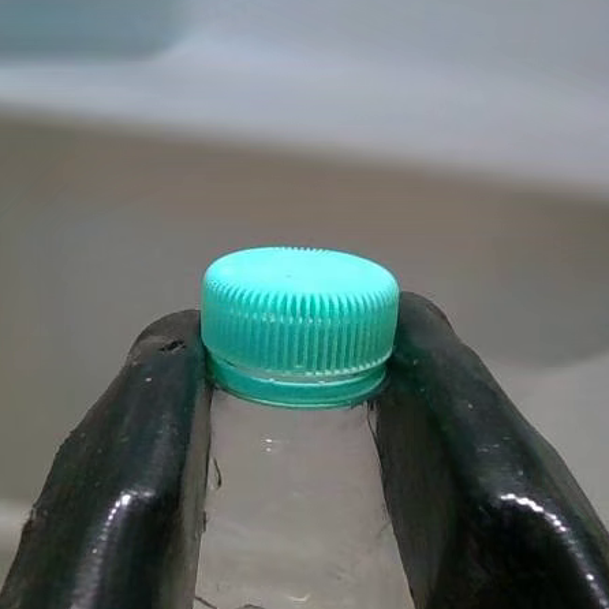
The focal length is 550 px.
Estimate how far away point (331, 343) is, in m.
0.07
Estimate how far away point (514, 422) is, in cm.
6.3
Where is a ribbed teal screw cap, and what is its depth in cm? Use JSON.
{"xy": [296, 321], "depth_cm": 7.2}
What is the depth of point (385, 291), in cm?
7.7
